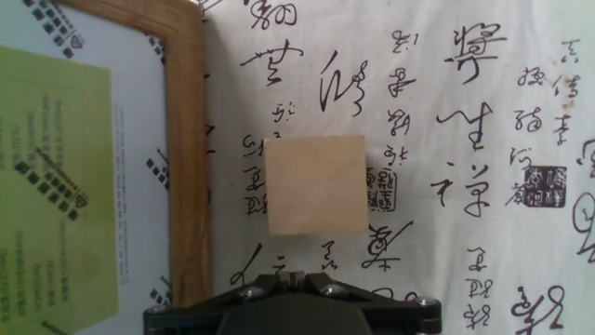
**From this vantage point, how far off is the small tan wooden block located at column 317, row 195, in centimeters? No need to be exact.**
26 cm

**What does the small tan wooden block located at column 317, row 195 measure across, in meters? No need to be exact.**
0.06 m

